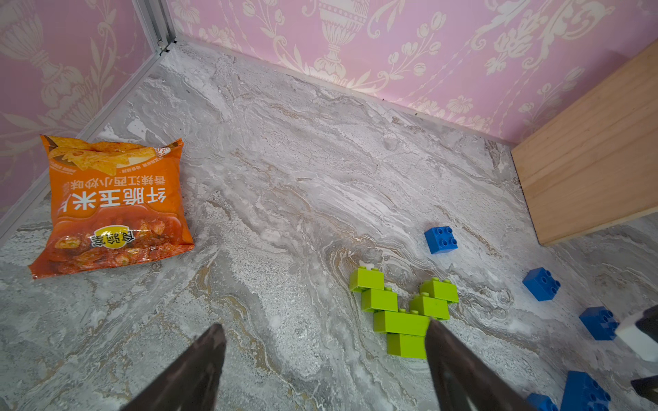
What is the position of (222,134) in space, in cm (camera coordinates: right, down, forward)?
(-15.6, -9.5, 34.7)

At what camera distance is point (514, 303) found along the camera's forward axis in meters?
0.329

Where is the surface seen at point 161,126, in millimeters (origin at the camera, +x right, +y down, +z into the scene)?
(-235, -100, 328)

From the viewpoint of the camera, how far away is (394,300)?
0.851 feet

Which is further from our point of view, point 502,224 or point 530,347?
point 502,224

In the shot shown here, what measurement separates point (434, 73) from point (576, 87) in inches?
10.03

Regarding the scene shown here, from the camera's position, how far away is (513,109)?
474 mm

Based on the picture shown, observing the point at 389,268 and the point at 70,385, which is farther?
the point at 389,268

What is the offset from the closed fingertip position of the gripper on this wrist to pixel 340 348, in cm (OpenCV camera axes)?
(1.5, 10.0, 15.9)

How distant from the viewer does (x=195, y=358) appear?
2.94 inches

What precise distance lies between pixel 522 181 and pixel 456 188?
6.17 inches

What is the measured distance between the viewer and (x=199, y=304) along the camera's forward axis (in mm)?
242

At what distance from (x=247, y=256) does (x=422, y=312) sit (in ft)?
0.694

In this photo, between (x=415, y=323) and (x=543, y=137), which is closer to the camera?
(x=415, y=323)

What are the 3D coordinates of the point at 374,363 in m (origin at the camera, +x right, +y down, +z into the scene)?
(0.052, 0.167, 0.255)

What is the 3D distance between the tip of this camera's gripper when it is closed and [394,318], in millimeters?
184

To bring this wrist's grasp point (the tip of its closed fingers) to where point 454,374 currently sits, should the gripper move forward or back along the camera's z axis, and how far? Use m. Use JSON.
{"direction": "back", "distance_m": 0.019}

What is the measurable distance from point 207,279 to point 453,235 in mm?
347

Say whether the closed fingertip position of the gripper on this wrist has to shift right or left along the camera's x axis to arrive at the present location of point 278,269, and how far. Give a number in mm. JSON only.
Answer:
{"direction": "left", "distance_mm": 58}

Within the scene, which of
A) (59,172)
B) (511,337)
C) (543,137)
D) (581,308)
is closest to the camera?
(59,172)

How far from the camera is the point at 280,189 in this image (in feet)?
1.071

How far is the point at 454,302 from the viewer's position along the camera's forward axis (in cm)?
28.0

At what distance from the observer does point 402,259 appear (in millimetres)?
321

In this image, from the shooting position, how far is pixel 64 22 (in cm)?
29.5

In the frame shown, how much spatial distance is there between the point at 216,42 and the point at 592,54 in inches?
26.10

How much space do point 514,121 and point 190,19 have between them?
679 mm

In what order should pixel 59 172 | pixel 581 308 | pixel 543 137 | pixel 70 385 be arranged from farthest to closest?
1. pixel 543 137
2. pixel 581 308
3. pixel 59 172
4. pixel 70 385
